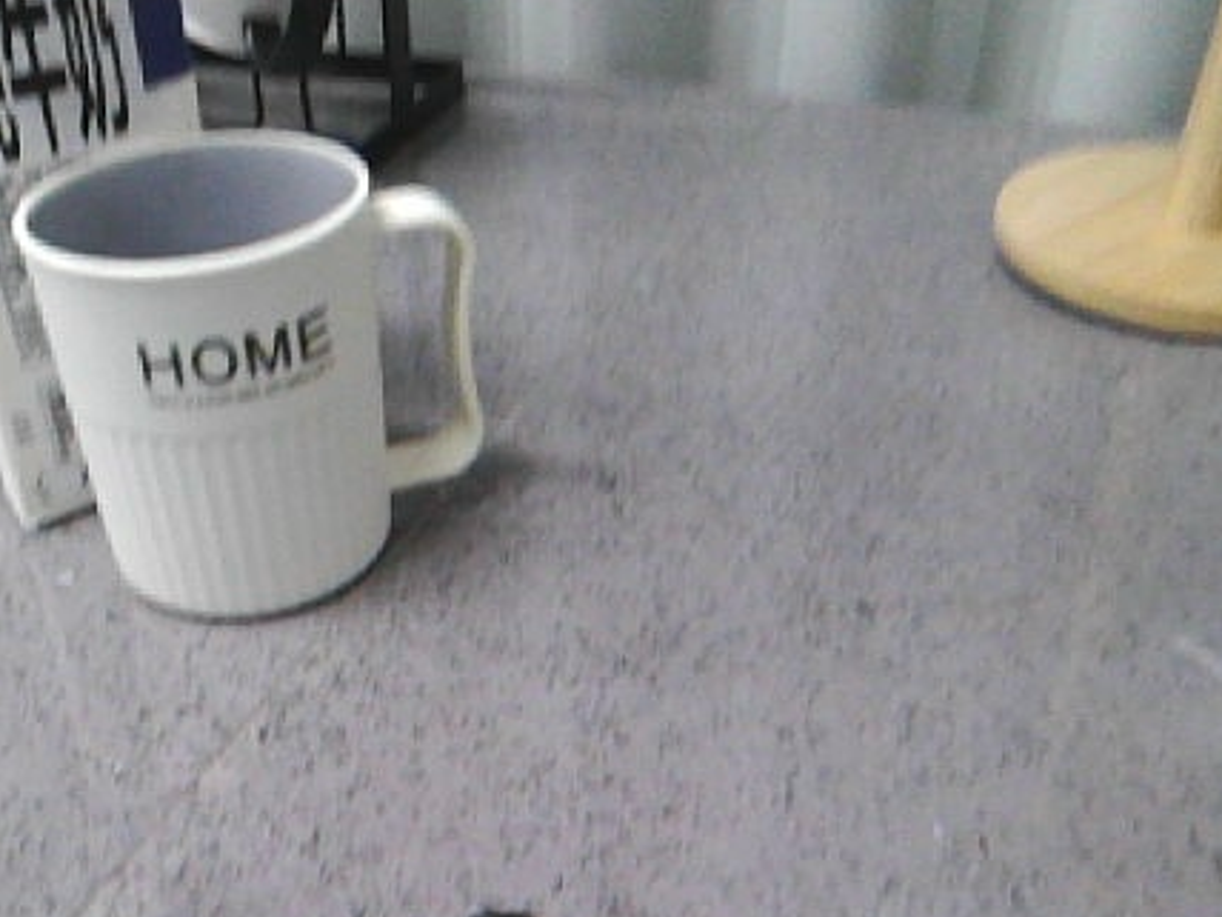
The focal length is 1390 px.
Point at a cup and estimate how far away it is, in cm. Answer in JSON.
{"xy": [204, 264], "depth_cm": 28.5}
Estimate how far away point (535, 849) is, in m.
0.29
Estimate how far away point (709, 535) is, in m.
0.38
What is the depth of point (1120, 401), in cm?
41.4
